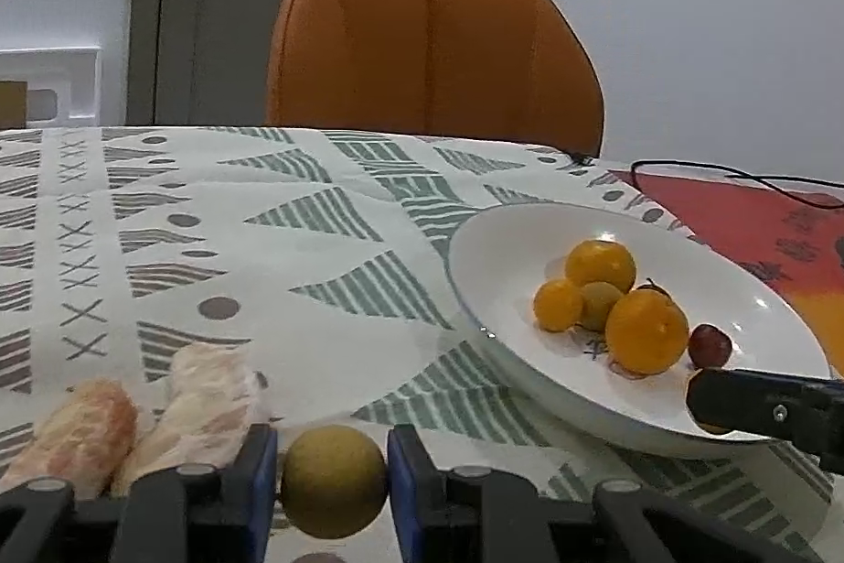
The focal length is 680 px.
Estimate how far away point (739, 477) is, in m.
0.255
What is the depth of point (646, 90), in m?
1.158
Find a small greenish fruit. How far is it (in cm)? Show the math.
Location: (332, 483)
Opposite edges: (333, 424), (333, 540)
Size in pixels = 540 - 424 = 116 px
Actual size: about 2.3 cm
Distance = focal length * actual size / size in pixels = 680 * 2.3 / 116 = 13.5 cm
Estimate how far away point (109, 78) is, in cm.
159.4
